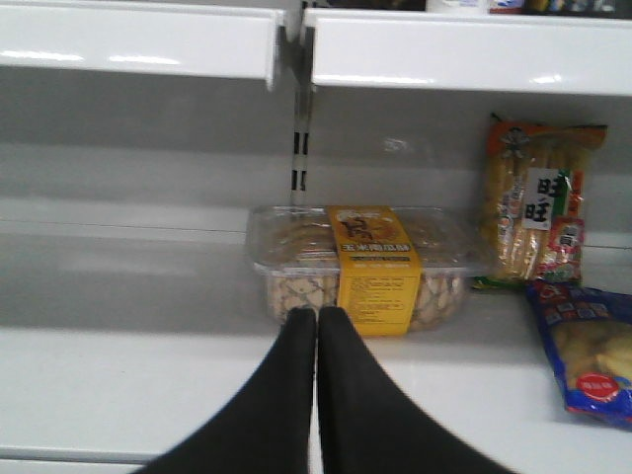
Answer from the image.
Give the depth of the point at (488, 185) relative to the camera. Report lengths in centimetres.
About 58.1 cm.
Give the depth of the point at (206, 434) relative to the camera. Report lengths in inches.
About 2.6 in.
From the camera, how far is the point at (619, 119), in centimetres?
About 59.1 cm.
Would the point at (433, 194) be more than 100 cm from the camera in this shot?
No.
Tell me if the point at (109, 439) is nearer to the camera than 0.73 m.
Yes.
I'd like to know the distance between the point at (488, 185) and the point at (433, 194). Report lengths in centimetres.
About 7.6 cm.
